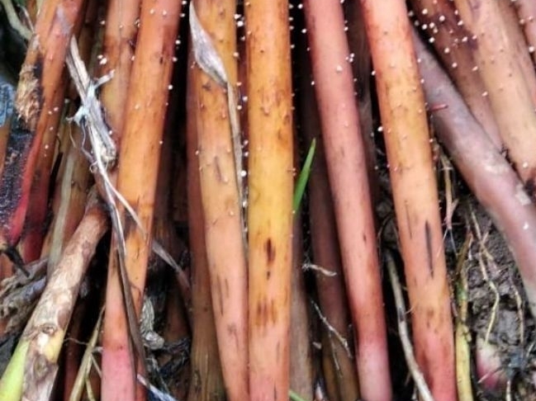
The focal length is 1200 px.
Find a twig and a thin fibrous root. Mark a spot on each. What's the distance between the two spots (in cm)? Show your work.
Twig: pixel (333, 330), depth ≈ 50.8 cm
Thin fibrous root: pixel (343, 148), depth ≈ 50.4 cm
Gap in the image plane ≈ 7.7 cm
Depth gap = 50.8 - 50.4 = 0.4 cm
Total distance = √(gap in the image plane² + depth gap²) = √(7.7² + 0.4²) = 7.7 cm
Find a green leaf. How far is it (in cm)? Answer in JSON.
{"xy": [304, 176], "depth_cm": 50.5}
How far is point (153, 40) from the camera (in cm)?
50.8
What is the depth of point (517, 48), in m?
0.523
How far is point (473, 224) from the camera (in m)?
0.510
